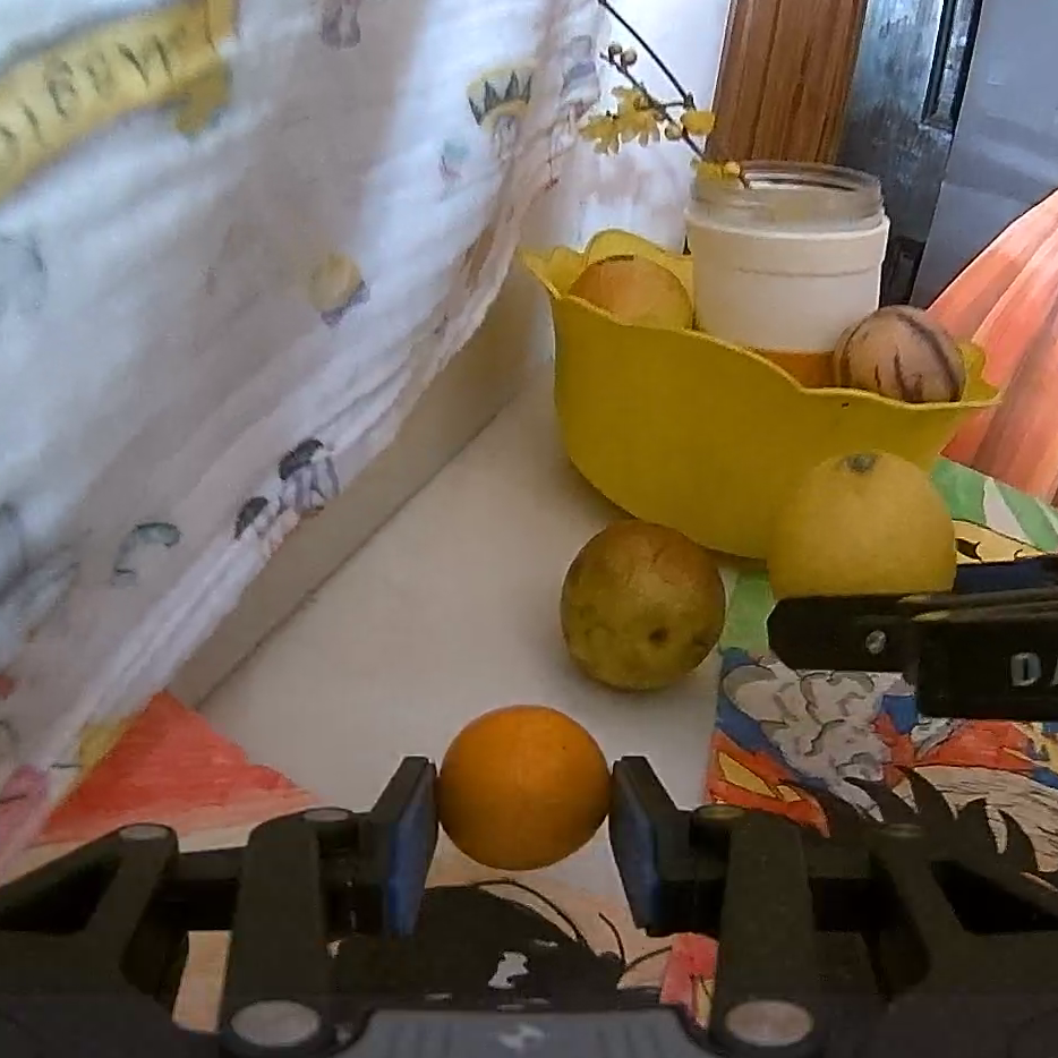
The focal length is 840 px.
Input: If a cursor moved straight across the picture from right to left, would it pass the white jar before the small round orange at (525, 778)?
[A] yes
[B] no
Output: [A]
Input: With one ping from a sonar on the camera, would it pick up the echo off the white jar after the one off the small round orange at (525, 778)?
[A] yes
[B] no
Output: [A]
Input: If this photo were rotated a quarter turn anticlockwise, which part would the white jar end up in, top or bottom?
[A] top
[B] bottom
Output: [A]
